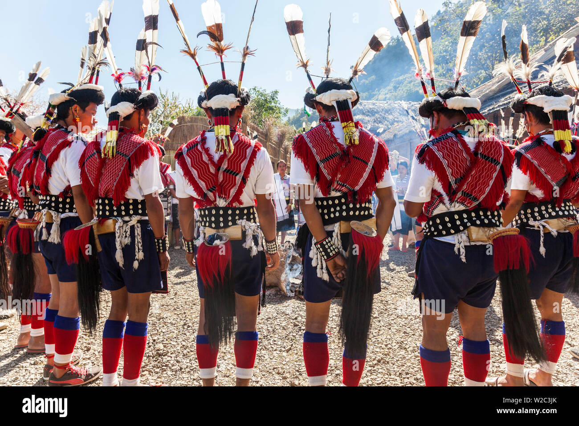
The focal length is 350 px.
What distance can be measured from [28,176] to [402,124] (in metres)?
16.6

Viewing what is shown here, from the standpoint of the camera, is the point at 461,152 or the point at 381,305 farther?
the point at 381,305

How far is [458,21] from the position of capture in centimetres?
3625

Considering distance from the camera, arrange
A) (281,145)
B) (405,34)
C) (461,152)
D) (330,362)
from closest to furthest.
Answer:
(461,152), (405,34), (330,362), (281,145)

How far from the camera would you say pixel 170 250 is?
26.1ft

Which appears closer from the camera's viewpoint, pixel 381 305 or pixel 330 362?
pixel 330 362

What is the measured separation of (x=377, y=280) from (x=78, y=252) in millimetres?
2064

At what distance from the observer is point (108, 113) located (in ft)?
7.84

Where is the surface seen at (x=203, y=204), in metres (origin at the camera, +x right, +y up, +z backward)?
(-0.55, 0.06, -2.26)

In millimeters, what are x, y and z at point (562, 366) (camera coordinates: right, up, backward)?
(2267, -1275, -2926)

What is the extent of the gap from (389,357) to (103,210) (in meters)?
2.61

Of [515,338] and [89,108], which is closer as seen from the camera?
[515,338]

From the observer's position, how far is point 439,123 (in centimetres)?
224

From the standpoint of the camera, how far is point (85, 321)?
2633 mm

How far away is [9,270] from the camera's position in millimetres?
3934

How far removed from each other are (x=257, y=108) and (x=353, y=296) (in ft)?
69.1

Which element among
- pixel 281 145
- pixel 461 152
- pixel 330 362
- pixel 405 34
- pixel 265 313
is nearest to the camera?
pixel 461 152

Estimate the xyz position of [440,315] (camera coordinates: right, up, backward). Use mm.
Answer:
(864, -584, -2012)

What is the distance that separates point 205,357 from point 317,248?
991 millimetres

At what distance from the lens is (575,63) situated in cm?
299

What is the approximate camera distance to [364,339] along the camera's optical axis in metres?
2.12

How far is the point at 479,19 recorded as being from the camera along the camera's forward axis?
2.40m

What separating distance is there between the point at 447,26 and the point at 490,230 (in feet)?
136
